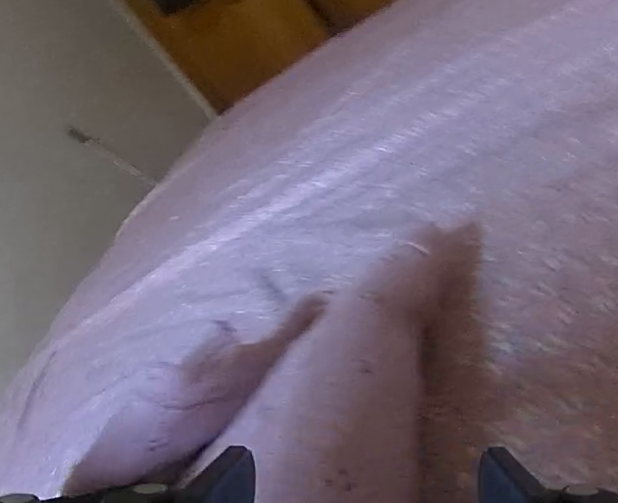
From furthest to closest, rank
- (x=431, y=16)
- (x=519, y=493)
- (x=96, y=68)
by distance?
(x=96, y=68)
(x=431, y=16)
(x=519, y=493)

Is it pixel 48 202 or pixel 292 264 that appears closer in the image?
pixel 292 264

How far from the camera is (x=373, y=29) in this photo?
1.209 m

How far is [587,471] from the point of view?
0.607 feet

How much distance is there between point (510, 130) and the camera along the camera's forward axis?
429mm

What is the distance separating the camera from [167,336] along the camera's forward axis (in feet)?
1.816

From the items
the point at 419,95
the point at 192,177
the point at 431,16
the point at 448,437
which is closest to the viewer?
the point at 448,437

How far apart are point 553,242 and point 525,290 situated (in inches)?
1.34

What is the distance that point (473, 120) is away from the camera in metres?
0.487

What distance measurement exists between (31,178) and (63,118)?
399mm

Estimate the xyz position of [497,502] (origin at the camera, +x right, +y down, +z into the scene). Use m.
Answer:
(0.037, 0.049, 0.110)

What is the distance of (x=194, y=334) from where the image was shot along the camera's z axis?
0.517 meters

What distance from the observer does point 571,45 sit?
1.591ft

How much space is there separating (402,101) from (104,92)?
2.539 metres

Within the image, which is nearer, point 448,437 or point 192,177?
point 448,437

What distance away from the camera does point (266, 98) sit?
133.3 centimetres

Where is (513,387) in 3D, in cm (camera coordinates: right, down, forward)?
(8.4, 5.5, 24.0)

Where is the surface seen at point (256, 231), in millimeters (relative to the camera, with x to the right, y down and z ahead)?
(-53, -21, 618)

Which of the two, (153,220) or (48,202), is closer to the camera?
(153,220)

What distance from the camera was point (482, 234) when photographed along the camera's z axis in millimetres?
348

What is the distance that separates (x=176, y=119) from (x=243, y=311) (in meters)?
2.909

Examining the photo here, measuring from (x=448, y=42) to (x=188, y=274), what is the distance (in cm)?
42.3

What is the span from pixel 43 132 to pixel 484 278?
2.496 meters
